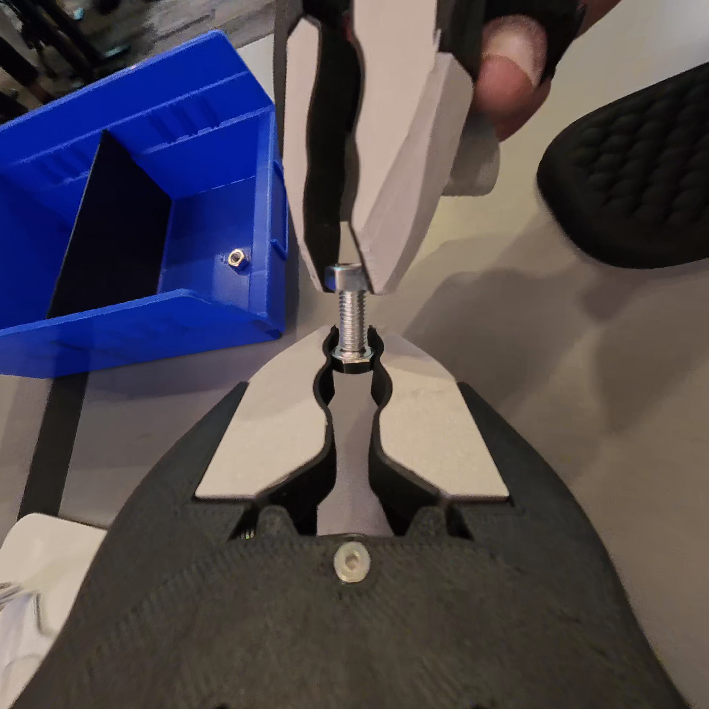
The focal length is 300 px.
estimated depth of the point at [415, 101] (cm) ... 6.8
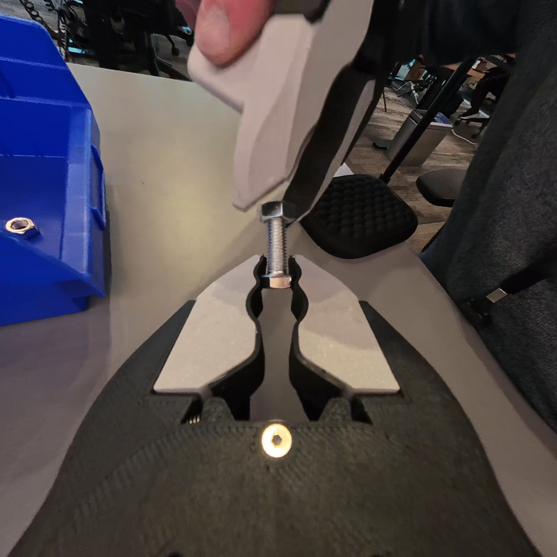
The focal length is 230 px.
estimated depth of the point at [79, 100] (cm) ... 21.8
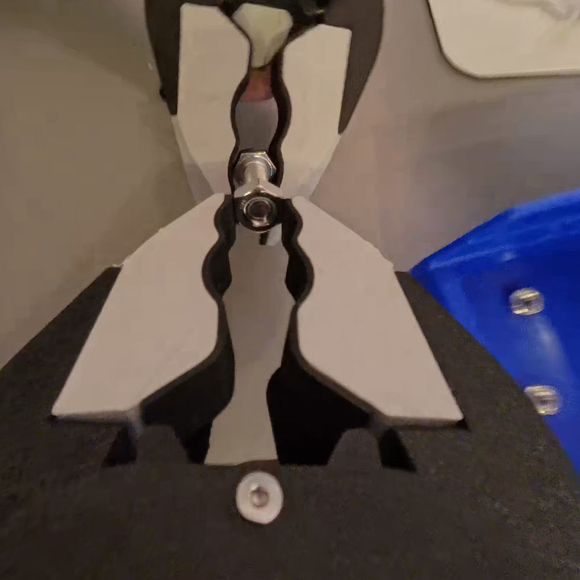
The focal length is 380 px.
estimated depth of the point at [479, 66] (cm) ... 29.4
